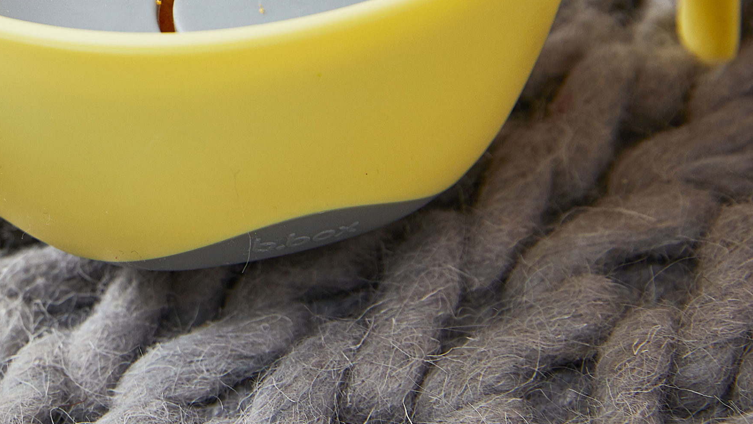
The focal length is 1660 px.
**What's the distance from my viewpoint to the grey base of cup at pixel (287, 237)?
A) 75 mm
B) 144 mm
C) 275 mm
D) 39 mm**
C

